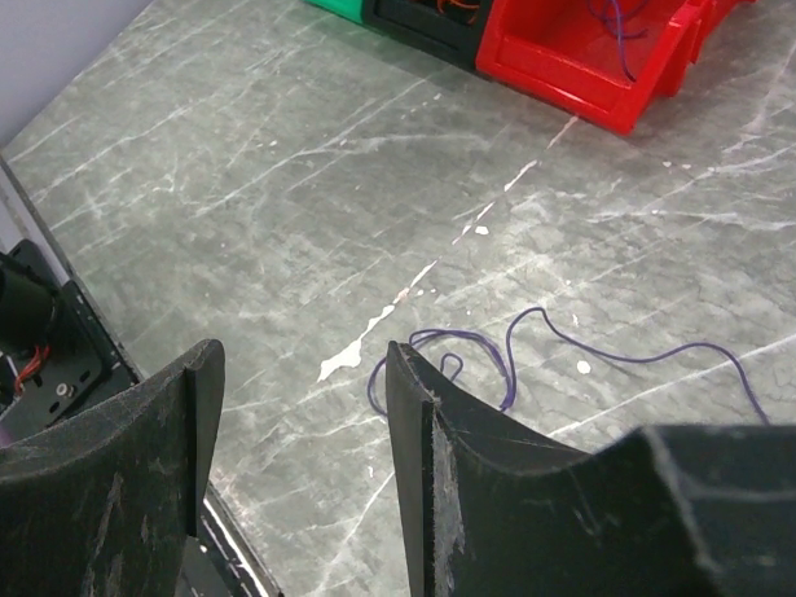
Input: If the robot shifts sideways to the camera's left, does it go away from or toward the red bin at (564, 62)?
Output: Away from.
Input: Moving the red bin at (564, 62) which way, left or right, would make it more off-centre in the picture?
Output: Right.
